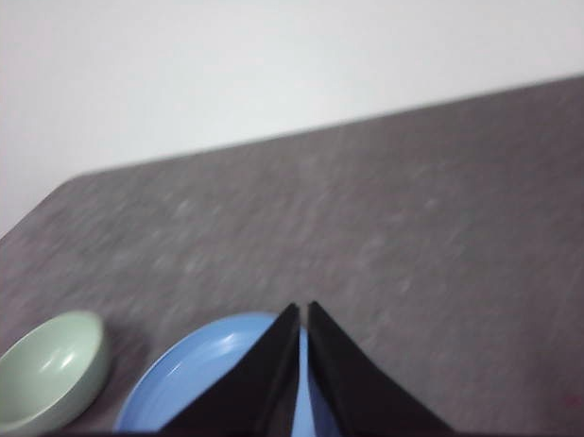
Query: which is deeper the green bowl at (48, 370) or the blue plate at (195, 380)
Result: green bowl
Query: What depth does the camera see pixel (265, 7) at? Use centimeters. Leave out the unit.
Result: 67.4
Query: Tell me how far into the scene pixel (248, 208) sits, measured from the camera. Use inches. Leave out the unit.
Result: 25.4
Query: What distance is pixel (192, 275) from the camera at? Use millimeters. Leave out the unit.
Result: 560
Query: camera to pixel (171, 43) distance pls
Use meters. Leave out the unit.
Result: 0.748
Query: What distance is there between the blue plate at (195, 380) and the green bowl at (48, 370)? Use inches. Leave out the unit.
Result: 8.1
